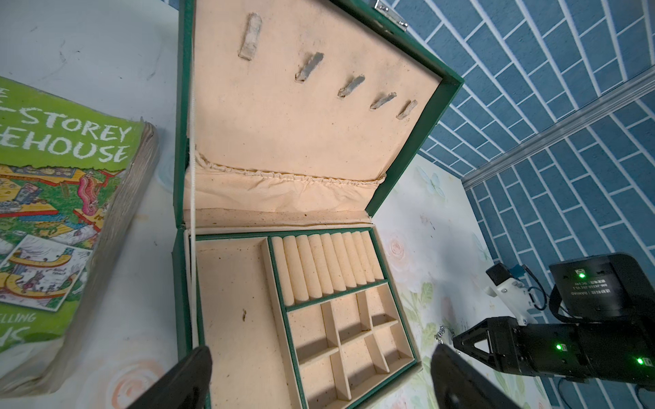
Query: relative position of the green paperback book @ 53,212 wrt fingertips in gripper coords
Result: Move the gripper 187 mm left, 20 mm up and 83 mm forward.
